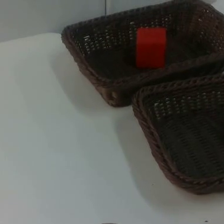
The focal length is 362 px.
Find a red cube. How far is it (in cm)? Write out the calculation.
Position in the image: (150, 46)
Opposite edges: (136, 48), (165, 48)
Size in the image = 165 - 136 = 29 px
Real size ≈ 4.8 cm
Depth = focal length × real size / size in the image = 362 × 4.8 / 29 = 59.9 cm
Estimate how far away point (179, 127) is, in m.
0.55
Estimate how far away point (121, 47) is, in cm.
68.8
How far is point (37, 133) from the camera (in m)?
0.57
